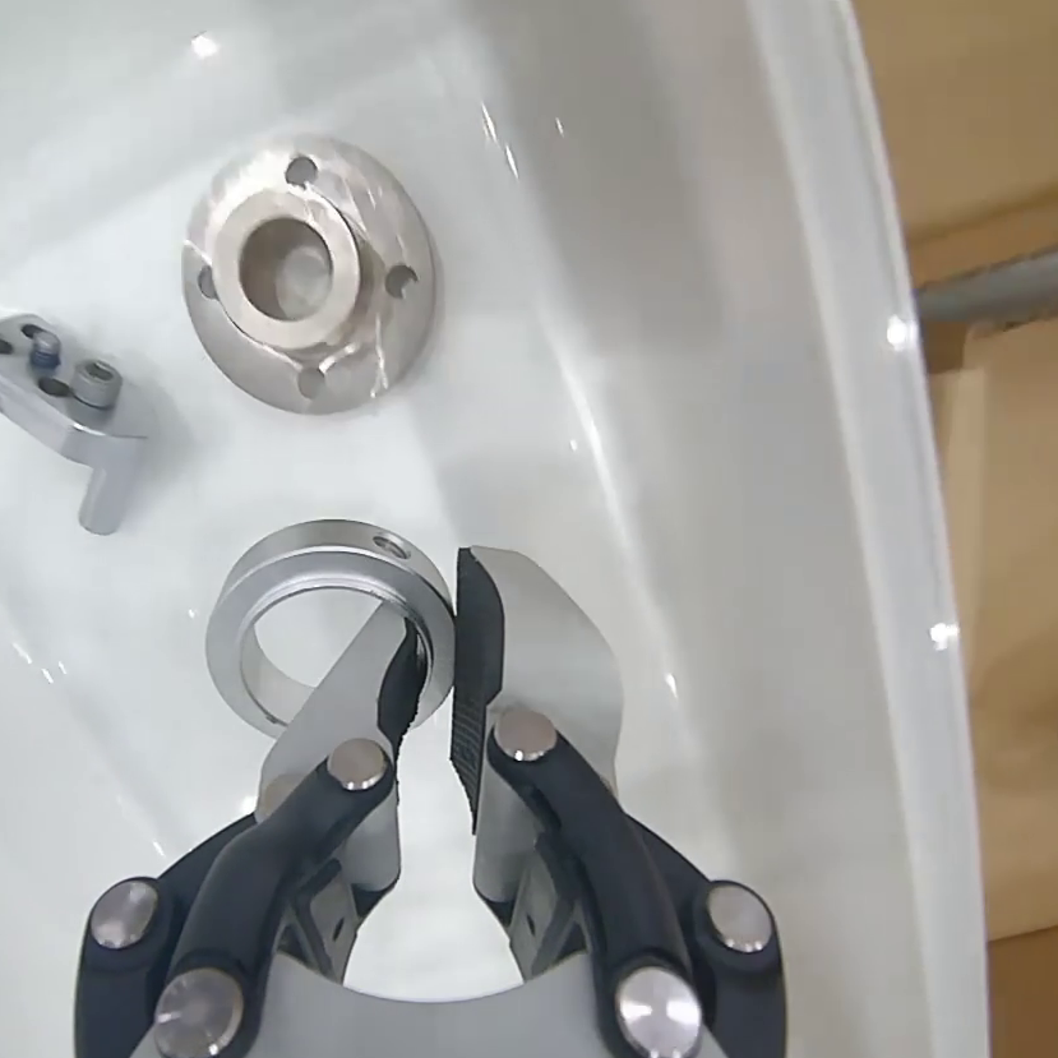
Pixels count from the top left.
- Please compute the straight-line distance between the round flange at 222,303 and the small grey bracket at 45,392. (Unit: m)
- 0.046 meters
